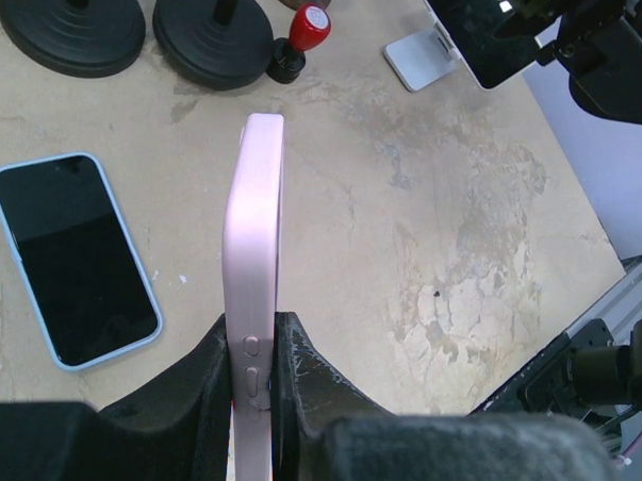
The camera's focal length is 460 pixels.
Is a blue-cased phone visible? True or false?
True.
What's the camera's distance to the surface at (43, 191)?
Roughly 30.7 cm.
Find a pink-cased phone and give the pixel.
(252, 242)
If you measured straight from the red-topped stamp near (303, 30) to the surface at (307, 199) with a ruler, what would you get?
Roughly 15.2 cm.
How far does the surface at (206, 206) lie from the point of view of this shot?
Roughly 38.2 cm.
